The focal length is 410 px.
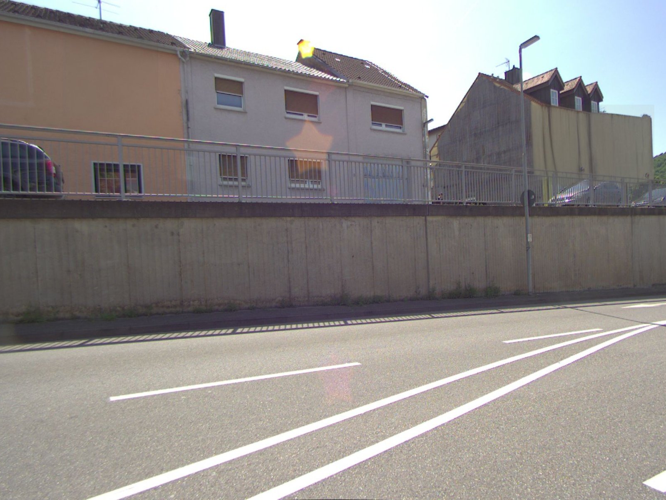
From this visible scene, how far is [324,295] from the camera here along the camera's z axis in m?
10.6

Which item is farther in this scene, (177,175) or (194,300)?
(177,175)

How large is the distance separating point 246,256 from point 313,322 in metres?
2.37

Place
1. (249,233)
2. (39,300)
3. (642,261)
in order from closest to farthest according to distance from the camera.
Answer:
(39,300)
(249,233)
(642,261)

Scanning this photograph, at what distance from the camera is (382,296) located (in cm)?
1141

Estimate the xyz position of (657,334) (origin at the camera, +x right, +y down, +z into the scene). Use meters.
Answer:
(5.95, 1.49, 7.43)

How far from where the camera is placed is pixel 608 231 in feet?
56.9

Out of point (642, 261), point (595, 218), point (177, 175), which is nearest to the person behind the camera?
point (177, 175)

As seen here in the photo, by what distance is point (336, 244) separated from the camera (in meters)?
10.8

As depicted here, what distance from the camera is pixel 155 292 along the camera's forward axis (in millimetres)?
8598

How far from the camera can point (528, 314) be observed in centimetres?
974

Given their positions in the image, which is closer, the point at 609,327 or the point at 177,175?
the point at 609,327

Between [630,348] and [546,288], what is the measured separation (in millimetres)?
9318

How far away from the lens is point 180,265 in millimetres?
8849

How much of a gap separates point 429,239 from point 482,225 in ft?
7.94

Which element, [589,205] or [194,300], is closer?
[194,300]

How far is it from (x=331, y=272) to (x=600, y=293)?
10.9m

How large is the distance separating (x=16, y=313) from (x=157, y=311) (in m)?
2.36

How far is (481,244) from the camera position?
1347cm

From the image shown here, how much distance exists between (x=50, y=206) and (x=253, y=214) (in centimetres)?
389

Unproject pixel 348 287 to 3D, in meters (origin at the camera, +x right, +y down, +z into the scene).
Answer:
(0.42, 0.96, 10.91)

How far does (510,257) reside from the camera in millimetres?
14185

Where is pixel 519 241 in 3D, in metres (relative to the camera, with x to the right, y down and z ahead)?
(6.62, -0.31, 14.42)
